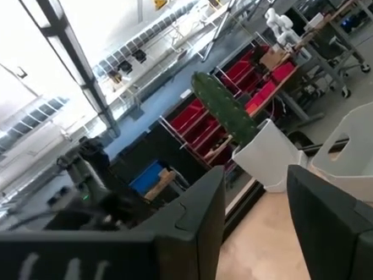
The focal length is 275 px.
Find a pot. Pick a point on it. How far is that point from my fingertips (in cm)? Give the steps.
Where the fingertips would meet: pixel (255, 176), depth: about 10.9 cm
Pot: pixel (266, 158), depth: about 60.4 cm
Forward = object depth - fingertip depth = 60.4 - 10.9 = 49.5 cm
Right of the fingertips: about 7.1 cm
Down from the fingertips: about 4.5 cm
Total distance = sqrt(forward^2 + right^2 + down^2) = sqrt(49.5^2 + 7.1^2 + 4.5^2) = 50.2 cm
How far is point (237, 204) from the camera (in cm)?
72.5
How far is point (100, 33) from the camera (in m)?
3.328
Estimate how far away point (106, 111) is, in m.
3.702
